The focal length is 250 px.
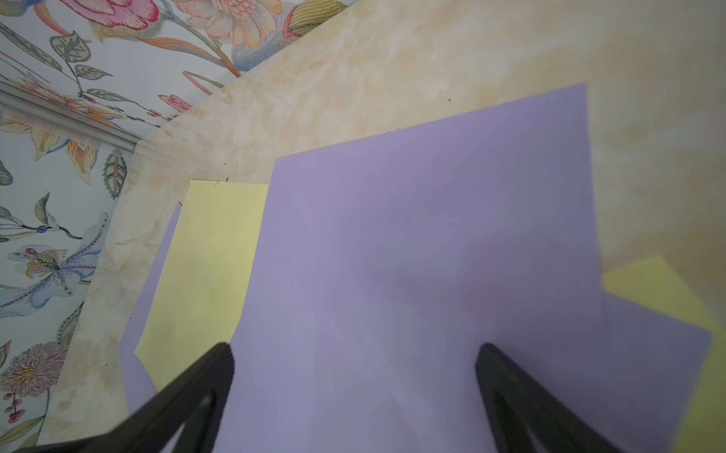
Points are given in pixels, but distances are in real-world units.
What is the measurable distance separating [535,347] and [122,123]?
72.6 centimetres

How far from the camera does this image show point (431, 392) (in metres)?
0.104

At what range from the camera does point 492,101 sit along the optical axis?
0.396ft

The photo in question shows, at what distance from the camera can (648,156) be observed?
8.5 centimetres

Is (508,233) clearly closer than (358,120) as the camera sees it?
Yes

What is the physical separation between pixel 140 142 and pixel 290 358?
634 millimetres

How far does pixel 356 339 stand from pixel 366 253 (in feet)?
0.134

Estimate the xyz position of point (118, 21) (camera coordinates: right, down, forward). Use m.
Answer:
(-0.256, -0.199, 0.273)

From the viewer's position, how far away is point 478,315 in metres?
0.101

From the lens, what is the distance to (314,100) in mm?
208

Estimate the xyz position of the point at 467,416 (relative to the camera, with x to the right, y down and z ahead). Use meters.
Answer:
(0.042, 0.069, 0.095)

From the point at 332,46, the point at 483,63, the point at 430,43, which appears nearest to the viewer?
the point at 483,63

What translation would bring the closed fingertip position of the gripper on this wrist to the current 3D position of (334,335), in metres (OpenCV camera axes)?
(-0.012, 0.008, 0.042)

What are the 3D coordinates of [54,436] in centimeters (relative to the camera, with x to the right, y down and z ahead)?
(-46.7, 31.8, 39.5)

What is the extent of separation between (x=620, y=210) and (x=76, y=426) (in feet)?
1.996

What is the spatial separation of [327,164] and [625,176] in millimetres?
145

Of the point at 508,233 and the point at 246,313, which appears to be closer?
the point at 508,233

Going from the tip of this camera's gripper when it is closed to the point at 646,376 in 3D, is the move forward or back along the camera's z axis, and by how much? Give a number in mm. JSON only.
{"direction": "back", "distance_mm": 21}

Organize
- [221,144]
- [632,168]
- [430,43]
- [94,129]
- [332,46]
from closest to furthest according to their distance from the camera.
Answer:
[632,168] < [430,43] < [332,46] < [221,144] < [94,129]

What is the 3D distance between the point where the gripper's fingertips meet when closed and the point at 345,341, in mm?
39

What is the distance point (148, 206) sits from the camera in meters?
0.405

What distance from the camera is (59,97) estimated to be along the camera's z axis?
1.499 feet

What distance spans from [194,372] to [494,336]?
0.342ft

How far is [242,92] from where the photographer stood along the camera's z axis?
11.82 inches

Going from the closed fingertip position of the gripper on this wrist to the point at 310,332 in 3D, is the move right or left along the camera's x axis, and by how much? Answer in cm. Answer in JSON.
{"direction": "left", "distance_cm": 2.7}

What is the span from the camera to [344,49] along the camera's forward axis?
0.202 meters
